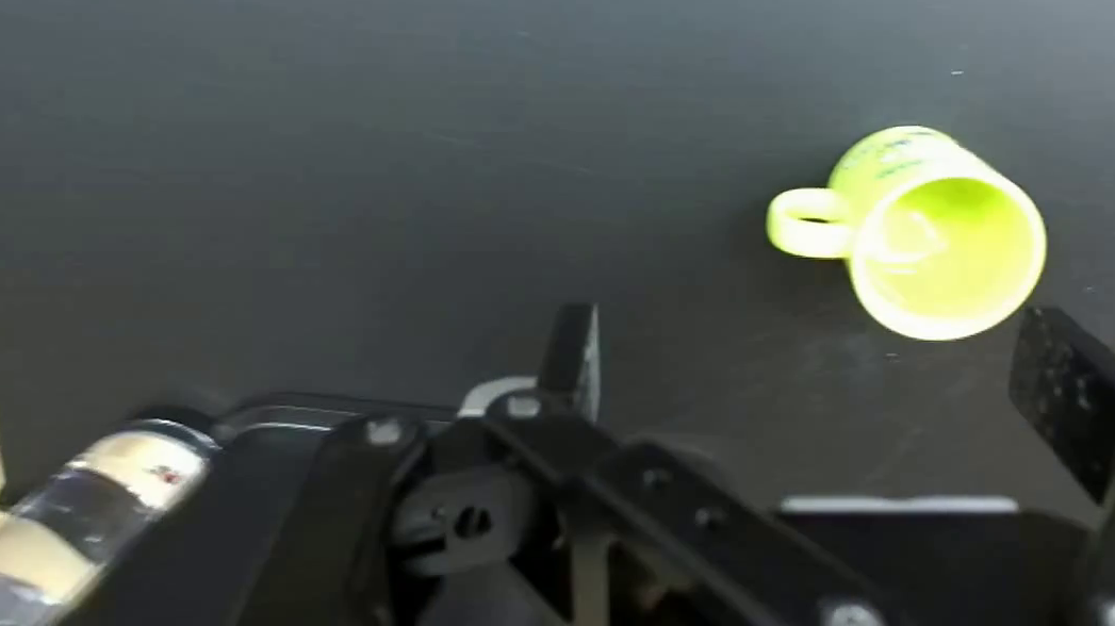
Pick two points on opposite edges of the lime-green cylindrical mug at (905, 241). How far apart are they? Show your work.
Actual size ~ 9.0 cm
Endpoints: (861, 302), (970, 152)
Size in pixels = sqrt((970 - 861)**2 + (302 - 152)**2) = 185 px
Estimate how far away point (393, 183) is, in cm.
45.9
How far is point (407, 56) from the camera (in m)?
0.431
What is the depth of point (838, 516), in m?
0.096
